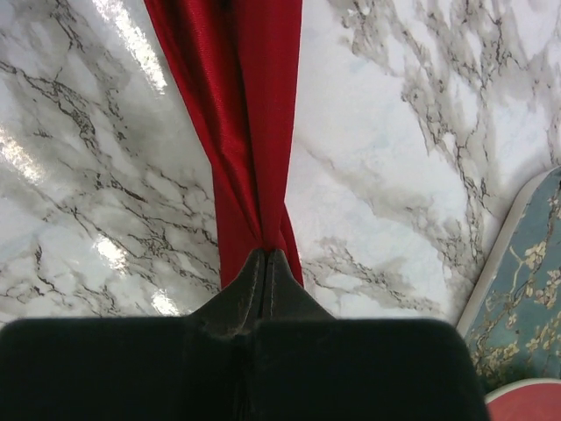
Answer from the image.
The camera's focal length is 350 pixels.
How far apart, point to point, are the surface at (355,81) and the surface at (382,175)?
6.5 centimetres
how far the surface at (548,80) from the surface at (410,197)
14.3 centimetres
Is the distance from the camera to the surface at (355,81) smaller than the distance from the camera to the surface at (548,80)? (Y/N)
Y
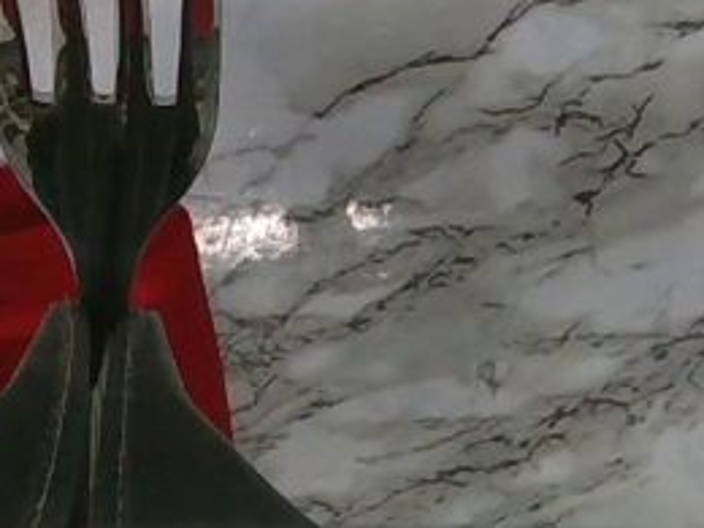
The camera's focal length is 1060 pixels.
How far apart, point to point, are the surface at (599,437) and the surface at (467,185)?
7.2 centimetres
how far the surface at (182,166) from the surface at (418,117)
9.5 centimetres
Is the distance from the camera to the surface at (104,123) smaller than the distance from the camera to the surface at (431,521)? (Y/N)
Y
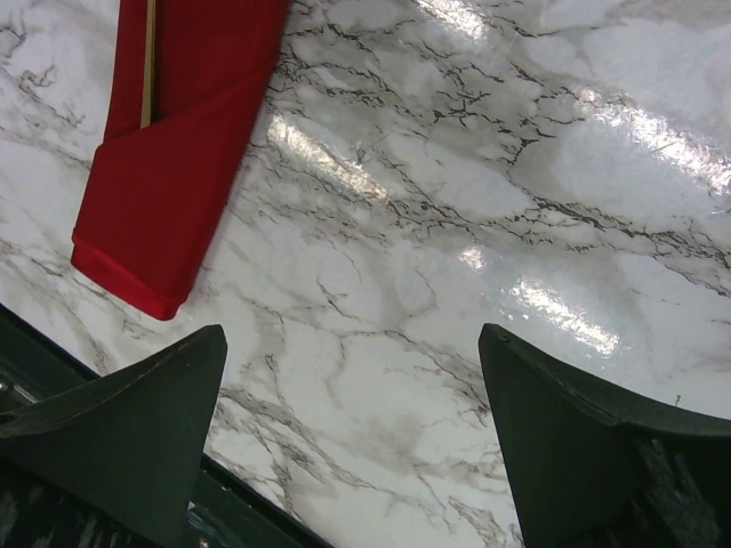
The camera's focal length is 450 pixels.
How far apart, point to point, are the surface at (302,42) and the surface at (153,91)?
8.3 centimetres
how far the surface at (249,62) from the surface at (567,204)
16.1 centimetres
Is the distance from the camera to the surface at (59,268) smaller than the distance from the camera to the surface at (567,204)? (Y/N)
N
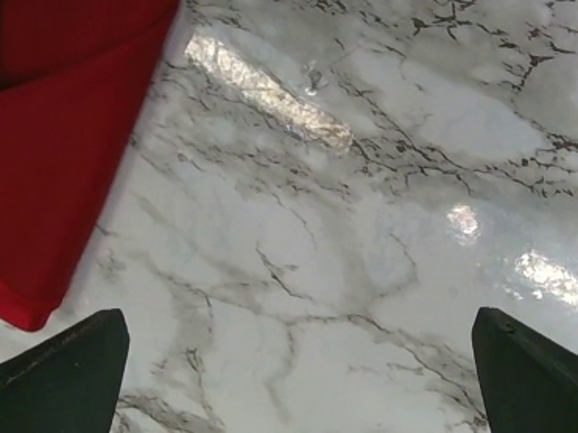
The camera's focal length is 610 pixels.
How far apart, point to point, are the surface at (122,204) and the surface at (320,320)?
10.5 centimetres
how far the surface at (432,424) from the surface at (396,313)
5.6 centimetres
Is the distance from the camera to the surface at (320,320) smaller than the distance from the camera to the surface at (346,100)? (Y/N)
N
